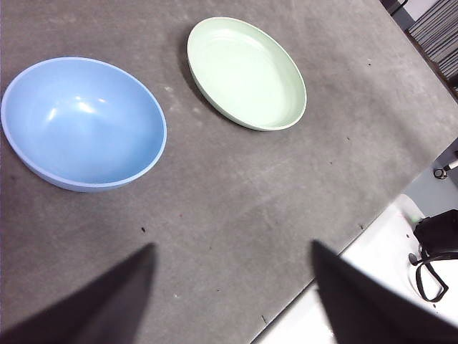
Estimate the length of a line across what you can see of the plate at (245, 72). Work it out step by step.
True size ≈ 19.9 cm
Edge pixels: (196, 25), (295, 124)
Size in the image = √((295 - 196)² + (124 - 25)²) = 140 px
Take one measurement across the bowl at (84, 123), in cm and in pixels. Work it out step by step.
True size ≈ 13.7 cm
Edge pixels: (18, 155), (148, 90)
Size in the image = √((148 - 18)² + (155 - 90)²) = 145 px
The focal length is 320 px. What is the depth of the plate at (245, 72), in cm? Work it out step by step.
Distance = focal length · true size / size in the image = 320 · 19.9 / 140 = 45.5 cm
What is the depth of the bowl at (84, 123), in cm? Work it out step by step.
Distance = focal length · true size / size in the image = 320 · 13.7 / 145 = 30.2 cm
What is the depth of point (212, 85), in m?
0.45
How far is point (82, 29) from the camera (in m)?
0.40
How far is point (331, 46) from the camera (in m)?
0.68
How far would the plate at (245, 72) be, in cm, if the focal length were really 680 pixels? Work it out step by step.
Distance = focal length · true size / size in the image = 680 · 19.9 / 140 = 96.7 cm
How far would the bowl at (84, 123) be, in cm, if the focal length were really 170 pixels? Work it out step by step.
Distance = focal length · true size / size in the image = 170 · 13.7 / 145 = 16.1 cm
